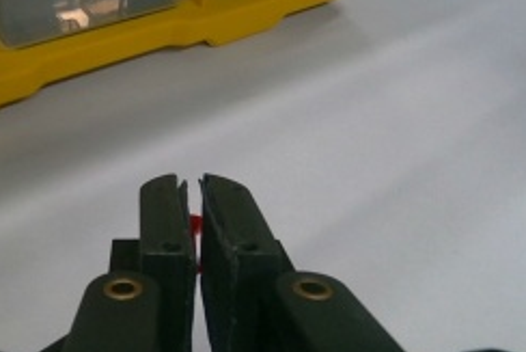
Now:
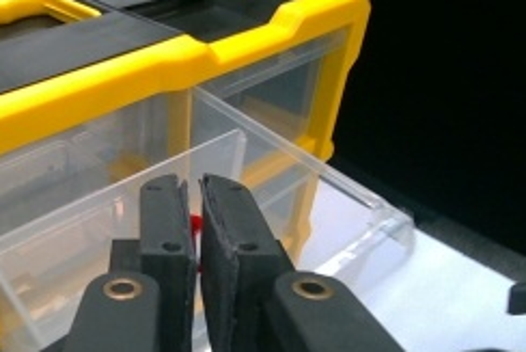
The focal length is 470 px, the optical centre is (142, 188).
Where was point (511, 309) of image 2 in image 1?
out of view
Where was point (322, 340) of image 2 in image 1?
on the gripper
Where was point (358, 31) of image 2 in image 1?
out of view
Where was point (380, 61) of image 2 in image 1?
out of view
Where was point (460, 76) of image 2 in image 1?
out of view
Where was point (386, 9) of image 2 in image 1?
out of view
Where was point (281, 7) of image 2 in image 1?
out of view
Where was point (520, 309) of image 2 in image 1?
out of view
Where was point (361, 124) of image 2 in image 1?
out of view
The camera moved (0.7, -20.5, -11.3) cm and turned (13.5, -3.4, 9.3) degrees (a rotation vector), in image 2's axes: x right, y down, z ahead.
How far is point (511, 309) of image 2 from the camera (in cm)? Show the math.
In image 1: out of view, so can't triangulate
Estimated depth: about 34.1 cm
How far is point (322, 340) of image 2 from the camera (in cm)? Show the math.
In image 1: it moves with the camera, so can't triangulate
Estimated depth: about 6.0 cm
